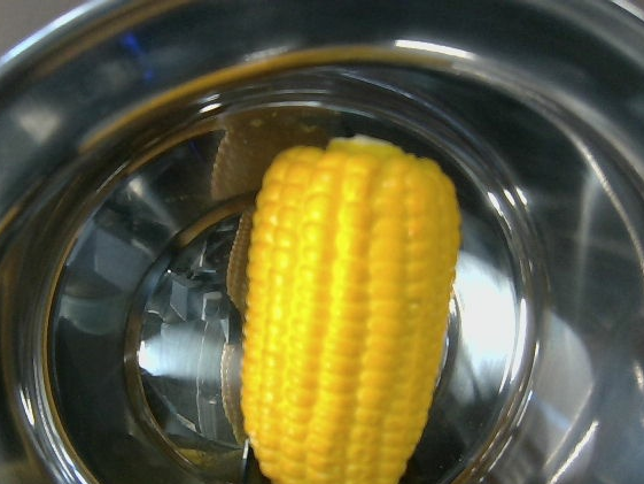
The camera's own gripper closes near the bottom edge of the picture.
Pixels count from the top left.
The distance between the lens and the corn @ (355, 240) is 11.6 centimeters.
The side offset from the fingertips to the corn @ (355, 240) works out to 0.3 centimeters right.
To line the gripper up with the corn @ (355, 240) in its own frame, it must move 7.0 centimeters up.
